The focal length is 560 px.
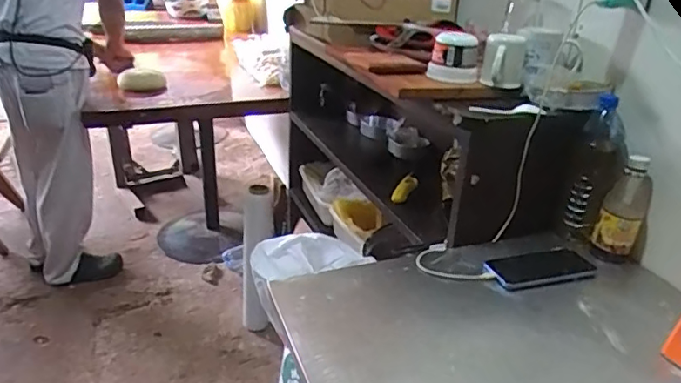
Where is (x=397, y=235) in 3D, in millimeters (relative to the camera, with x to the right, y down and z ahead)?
(135, 104, 1317)

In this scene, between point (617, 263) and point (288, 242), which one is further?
point (288, 242)

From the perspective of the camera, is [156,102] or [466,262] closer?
[466,262]

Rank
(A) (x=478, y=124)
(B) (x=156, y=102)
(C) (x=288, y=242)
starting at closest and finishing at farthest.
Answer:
(A) (x=478, y=124), (C) (x=288, y=242), (B) (x=156, y=102)

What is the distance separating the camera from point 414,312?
77.5cm

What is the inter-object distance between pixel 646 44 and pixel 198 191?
2348 millimetres

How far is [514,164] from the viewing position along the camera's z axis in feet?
3.033

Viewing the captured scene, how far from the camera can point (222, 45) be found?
9.076 feet

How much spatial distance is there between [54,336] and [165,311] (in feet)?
1.195

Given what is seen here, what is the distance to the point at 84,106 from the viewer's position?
1808 mm

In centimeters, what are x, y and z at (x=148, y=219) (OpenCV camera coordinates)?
(-88.3, 13.0, 255.7)

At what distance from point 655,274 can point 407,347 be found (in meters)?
0.452

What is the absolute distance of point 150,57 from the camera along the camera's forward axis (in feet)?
7.004

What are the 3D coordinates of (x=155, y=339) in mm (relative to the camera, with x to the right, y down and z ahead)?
(-601, 482, 1806)

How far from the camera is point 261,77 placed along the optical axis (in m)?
2.101

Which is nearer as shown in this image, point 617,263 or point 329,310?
point 329,310

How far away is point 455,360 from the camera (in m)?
0.699

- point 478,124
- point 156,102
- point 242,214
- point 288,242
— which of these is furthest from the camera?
point 242,214

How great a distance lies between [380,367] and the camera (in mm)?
680

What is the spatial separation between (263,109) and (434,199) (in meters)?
0.722

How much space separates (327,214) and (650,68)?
0.987 m

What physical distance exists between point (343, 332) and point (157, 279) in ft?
5.082

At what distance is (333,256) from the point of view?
1186mm
